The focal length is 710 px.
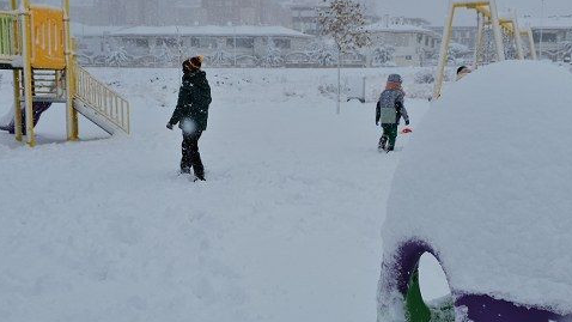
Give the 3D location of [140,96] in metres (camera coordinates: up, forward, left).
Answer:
(2.89, 32.04, 6.54)

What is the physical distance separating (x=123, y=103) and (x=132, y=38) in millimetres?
62908

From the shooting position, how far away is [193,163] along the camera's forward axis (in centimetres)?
1059

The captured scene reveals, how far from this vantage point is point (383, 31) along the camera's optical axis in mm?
75257

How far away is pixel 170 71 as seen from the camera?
153ft

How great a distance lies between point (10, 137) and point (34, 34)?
9.79 ft

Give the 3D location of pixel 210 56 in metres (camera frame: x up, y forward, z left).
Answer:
(9.49, 65.15, 6.94)

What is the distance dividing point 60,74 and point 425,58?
53968 mm

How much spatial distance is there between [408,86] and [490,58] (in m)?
4.04

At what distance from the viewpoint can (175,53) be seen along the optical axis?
226 feet

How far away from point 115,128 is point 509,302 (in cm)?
1580

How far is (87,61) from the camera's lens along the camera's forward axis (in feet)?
205

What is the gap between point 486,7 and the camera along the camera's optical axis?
15579 mm

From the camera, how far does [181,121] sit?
34.2 ft

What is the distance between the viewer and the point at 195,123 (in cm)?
1030

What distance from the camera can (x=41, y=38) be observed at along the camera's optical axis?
16376 millimetres

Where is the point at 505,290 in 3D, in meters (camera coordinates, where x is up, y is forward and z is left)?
(-0.37, 2.02, -0.64)
